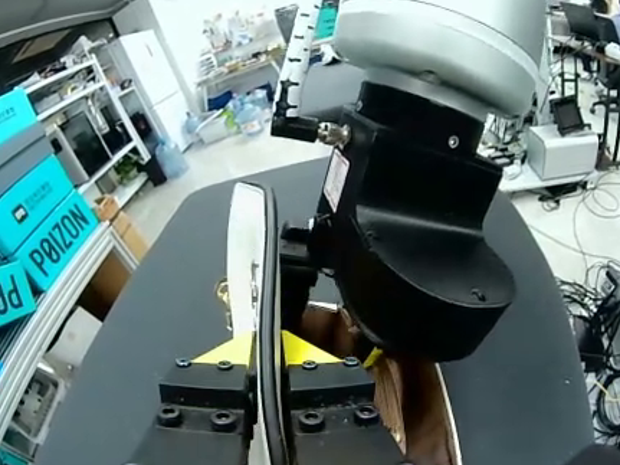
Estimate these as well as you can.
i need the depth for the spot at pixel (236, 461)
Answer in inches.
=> 2.1 inches
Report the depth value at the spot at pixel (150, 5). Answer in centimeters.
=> 317.7 centimeters
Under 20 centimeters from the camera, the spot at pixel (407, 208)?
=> yep
